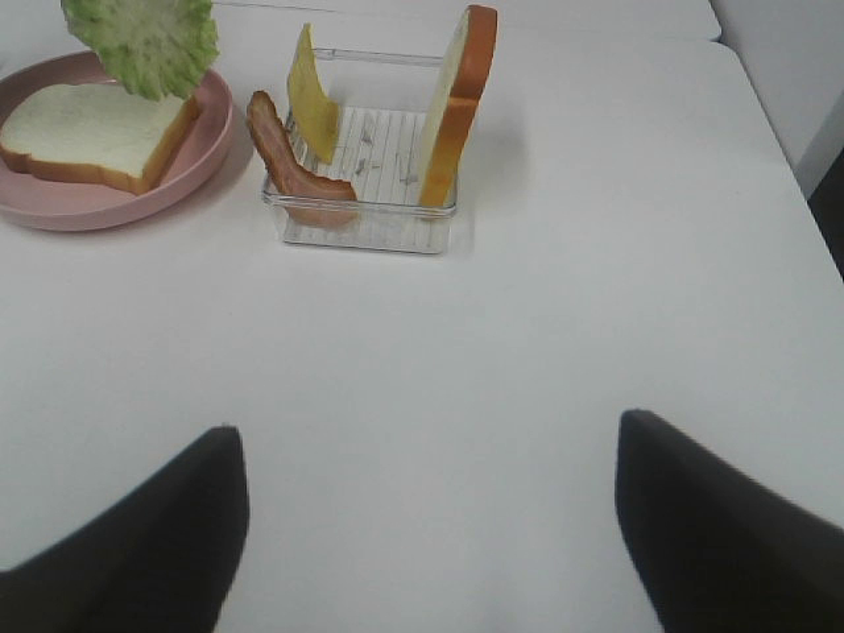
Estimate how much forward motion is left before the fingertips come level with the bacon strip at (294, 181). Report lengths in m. The remaining forward travel before the fingers are even with the bacon strip at (294, 181) is 0.36m.
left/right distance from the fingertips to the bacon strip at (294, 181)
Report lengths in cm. The side offset from the fingertips to the bacon strip at (294, 181) works out to 8cm to the left.
